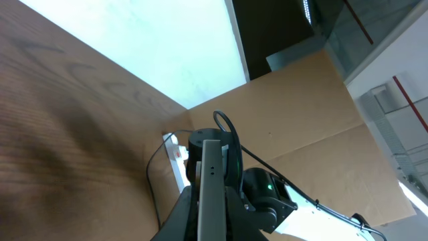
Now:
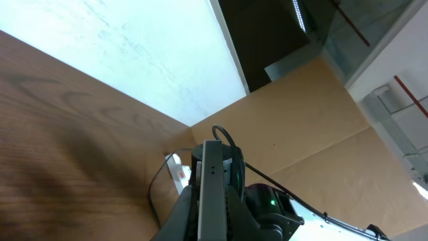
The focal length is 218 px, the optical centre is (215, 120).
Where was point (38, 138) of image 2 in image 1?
[43, 105]
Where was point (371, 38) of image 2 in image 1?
[375, 36]
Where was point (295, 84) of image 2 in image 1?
[296, 76]
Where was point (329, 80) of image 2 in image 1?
[329, 74]
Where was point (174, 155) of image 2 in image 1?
[172, 136]
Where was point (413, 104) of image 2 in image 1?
[408, 105]
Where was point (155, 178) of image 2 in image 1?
[153, 156]
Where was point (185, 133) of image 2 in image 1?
[183, 115]
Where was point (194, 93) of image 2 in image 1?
[196, 76]
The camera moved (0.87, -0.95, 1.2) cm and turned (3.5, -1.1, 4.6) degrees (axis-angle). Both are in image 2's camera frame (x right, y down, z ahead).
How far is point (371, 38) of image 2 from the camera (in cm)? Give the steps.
Match in image 1: (375, 36)
Lens distortion: small
Corrected for the turn = (375, 36) rotated by (-3.5, 1.1, -4.6) degrees = (371, 37)
Disparity in y = 37 - 38 = -1 px, too small to triangulate
Depth by eye ≈ 213.8 cm
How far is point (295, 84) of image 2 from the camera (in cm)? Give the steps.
Match in image 1: (296, 76)
Lens distortion: small
Corrected for the turn = (296, 76) rotated by (-3.5, 1.1, -4.6) degrees = (297, 83)
Disparity in x = 297 - 295 = 2 px, too small to triangulate
Depth by eye ≈ 105.4 cm
